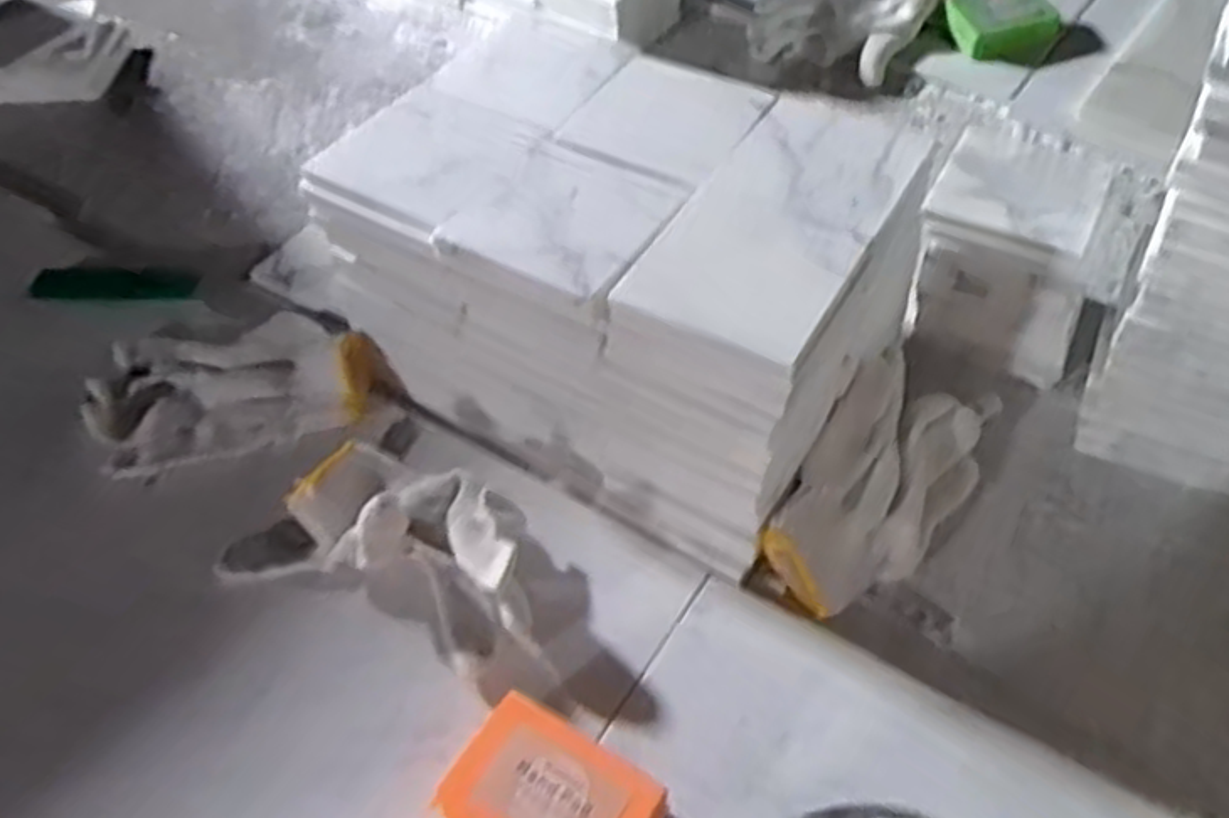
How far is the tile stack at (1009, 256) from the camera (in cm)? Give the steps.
Edge pixels: (1033, 139), (979, 362)
Physical span ≈ 15.5 cm
Span in pixels = sqrt((1033 - 979)^2 + (362 - 139)^2) = 229 px
Focal length ≈ 1050 px
Depth = focal length * physical span / span in pixels = 1050 * 15.5 / 229 = 71.1 cm
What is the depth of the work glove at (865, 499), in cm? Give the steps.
Edge pixels: (944, 393), (811, 616)
Physical span ≈ 15.6 cm
Span in pixels = sqrt((944 - 811)^2 + (616 - 393)^2) = 260 px
Depth = focal length * physical span / span in pixels = 1050 * 15.6 / 260 = 63.0 cm
